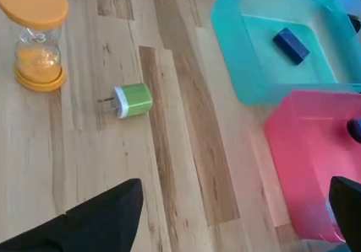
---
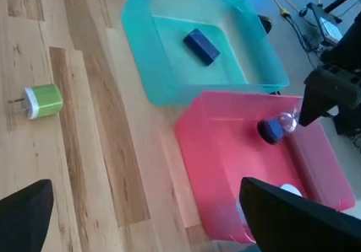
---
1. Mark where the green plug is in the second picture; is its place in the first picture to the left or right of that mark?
right
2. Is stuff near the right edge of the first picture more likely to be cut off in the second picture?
no
